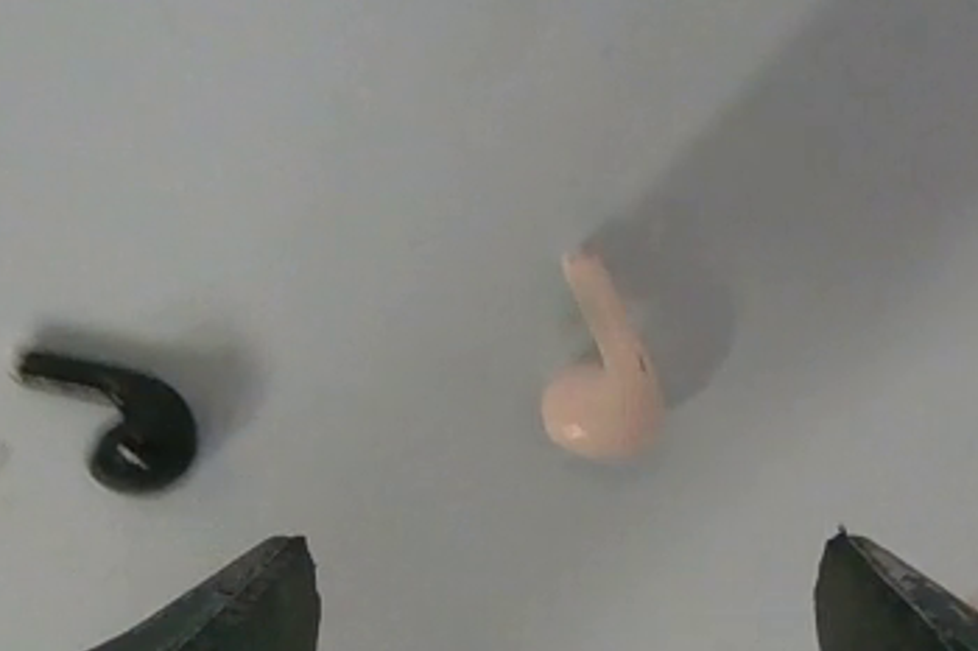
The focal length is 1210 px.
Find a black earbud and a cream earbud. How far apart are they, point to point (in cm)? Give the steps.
Black earbud: pixel (143, 451), depth ≈ 18.3 cm
Cream earbud: pixel (604, 400), depth ≈ 19.2 cm
Difference across the image ≈ 7.1 cm
Depth difference = 19.2 - 18.3 = 0.9 cm
Total distance = sqrt(difference across the image^2 + depth difference^2) = sqrt(7.1^2 + 0.9^2) = 7.2 cm
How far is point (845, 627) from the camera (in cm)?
13.4
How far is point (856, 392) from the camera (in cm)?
19.6
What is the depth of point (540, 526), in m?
0.20
